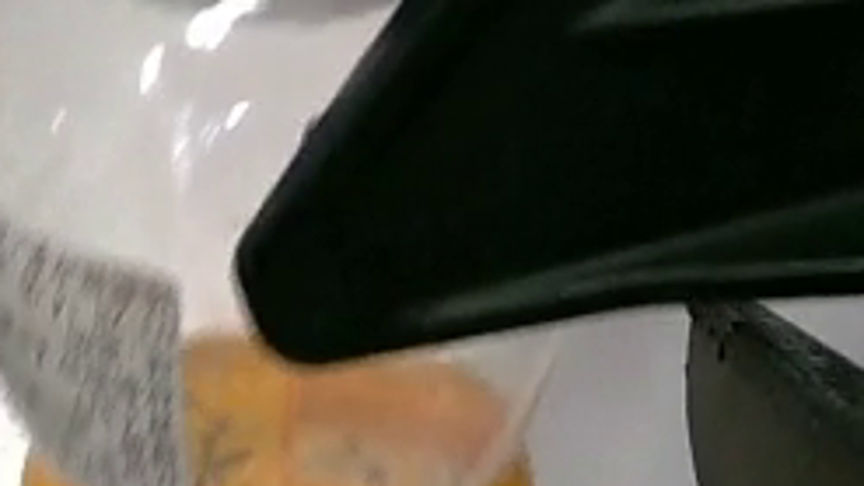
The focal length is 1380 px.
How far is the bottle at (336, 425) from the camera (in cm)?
13.0
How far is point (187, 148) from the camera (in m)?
0.110
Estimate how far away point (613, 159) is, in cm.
10.5
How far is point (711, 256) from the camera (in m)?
0.107
